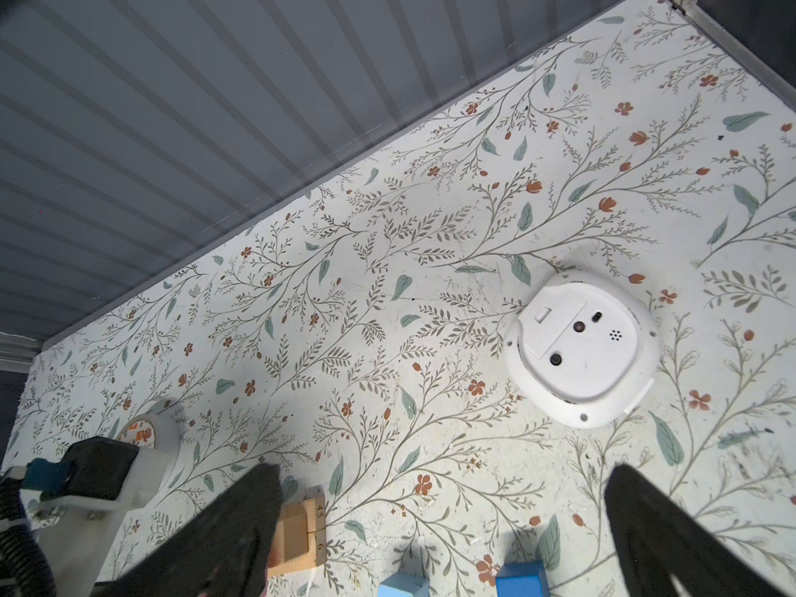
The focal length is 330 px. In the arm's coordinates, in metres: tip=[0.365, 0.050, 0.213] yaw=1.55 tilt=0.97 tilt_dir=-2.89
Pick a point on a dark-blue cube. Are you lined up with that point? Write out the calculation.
Dark-blue cube: at (532, 577)
Where the gripper would land, going straight down: (533, 468)
Gap right in the picture ≈ -0.004 m
Gap up in the picture ≈ -0.060 m
Picture right, in the arm's axes = (cos(yaw), sin(yaw)) = (cos(1.55), sin(1.55)) = (0.021, 1.000)
Picture up, in the arm's axes = (-sin(yaw), cos(yaw)) = (-1.000, 0.021)
Move = gap right × picture right + gap up × picture up = -0.004 × (0.021, 1.000) + (-0.060) × (-1.000, 0.021) = (0.060, -0.005) m
Target = tip + move = (0.365, 0.050) + (0.060, -0.005) = (0.425, 0.045) m
Length of the move = √(0.060² + (-0.005)²) = 0.060 m
Lined up (within 0.02 m)? 0.060 ≥ 0.02, so no
